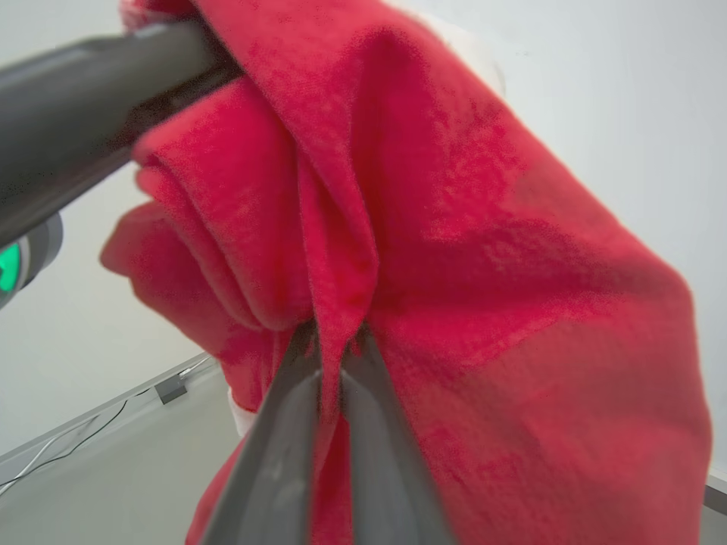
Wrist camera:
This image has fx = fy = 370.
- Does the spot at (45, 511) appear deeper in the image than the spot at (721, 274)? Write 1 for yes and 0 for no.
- 1
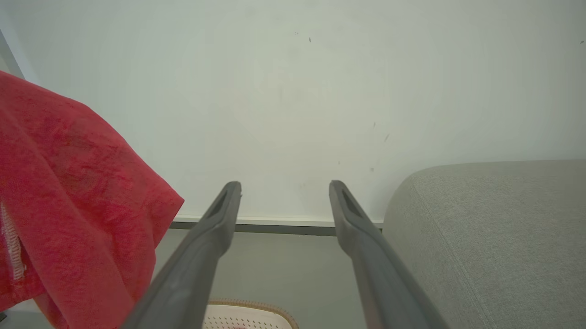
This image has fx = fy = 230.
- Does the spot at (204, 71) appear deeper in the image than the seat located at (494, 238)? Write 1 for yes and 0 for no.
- 1
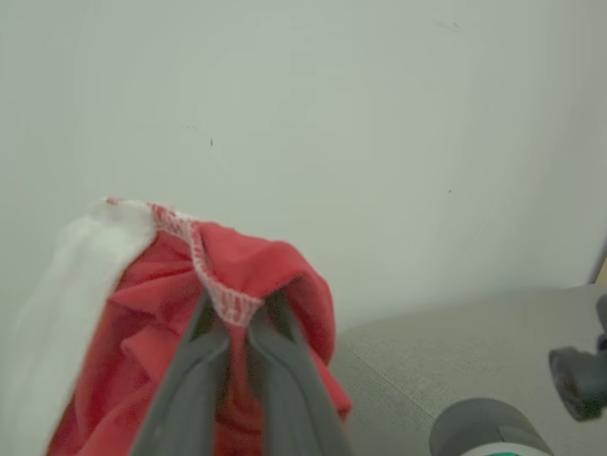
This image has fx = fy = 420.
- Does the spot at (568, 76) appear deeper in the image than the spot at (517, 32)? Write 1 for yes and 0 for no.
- 1
